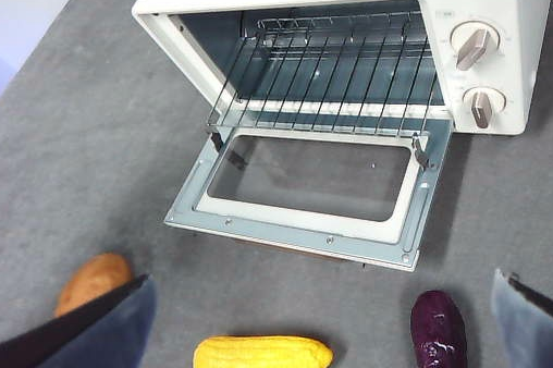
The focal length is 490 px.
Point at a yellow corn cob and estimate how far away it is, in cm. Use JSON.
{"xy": [268, 359], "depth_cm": 43.2}
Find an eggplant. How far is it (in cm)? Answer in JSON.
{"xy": [437, 323], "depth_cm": 39.7}
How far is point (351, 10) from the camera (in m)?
0.590
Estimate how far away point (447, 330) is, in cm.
39.4
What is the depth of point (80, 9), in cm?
95.6
